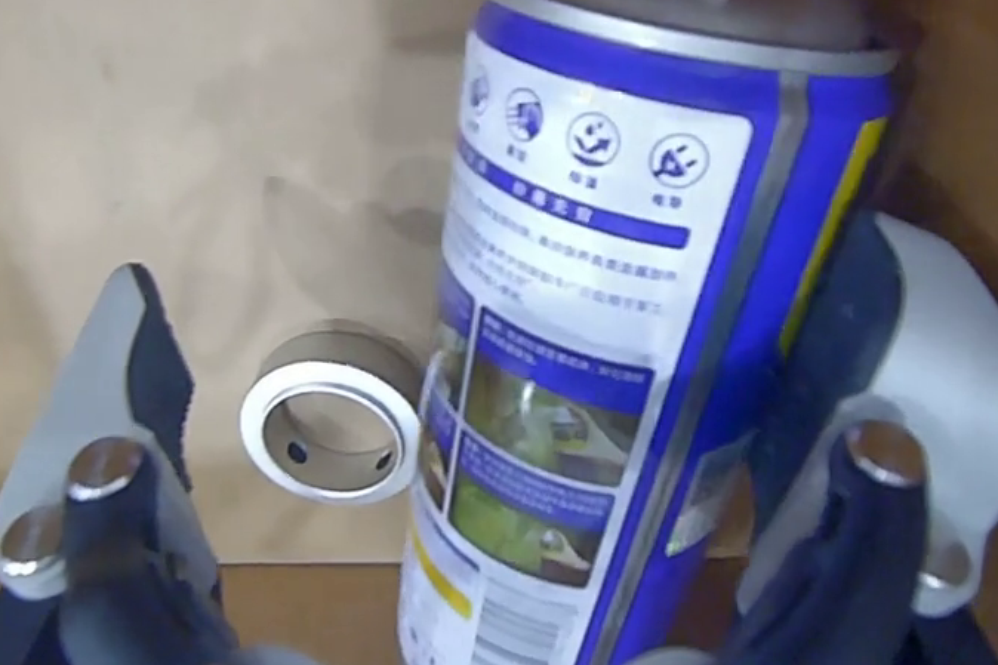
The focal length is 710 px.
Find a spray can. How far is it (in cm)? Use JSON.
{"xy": [672, 99], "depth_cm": 8.3}
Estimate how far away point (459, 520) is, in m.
0.119
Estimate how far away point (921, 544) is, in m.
0.066
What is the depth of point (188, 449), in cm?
21.0
